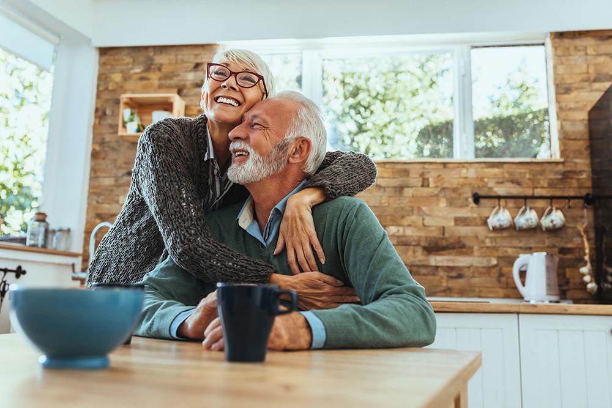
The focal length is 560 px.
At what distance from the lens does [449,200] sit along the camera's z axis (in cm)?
346

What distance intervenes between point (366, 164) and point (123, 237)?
0.68 meters

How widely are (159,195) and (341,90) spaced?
2.71 m

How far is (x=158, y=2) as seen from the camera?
12.8 ft

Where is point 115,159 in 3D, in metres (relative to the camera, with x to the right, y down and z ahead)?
(-1.31, -0.31, 3.84)

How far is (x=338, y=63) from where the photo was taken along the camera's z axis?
385cm

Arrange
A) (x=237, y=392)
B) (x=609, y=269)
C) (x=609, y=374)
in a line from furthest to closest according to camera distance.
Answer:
(x=609, y=269), (x=609, y=374), (x=237, y=392)

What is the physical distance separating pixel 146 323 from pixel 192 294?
277 millimetres

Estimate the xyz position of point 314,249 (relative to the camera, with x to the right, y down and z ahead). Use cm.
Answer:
(2, 10, 126)

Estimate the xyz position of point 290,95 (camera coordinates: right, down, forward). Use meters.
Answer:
(-0.04, -0.29, 1.49)

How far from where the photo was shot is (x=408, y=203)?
3.50m

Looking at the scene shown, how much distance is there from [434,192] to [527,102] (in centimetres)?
86

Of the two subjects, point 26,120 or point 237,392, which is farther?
point 26,120

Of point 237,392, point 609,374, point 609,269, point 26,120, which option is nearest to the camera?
point 237,392

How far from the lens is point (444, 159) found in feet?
11.5

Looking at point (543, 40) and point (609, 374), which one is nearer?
point (609, 374)

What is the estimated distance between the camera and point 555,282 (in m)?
3.11

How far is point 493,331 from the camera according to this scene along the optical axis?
2537 mm

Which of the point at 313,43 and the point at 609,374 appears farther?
the point at 313,43

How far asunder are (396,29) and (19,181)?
8.63 feet

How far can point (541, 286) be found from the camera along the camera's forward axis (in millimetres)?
3066

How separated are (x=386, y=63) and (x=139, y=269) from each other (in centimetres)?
277

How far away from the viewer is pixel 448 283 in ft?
11.1
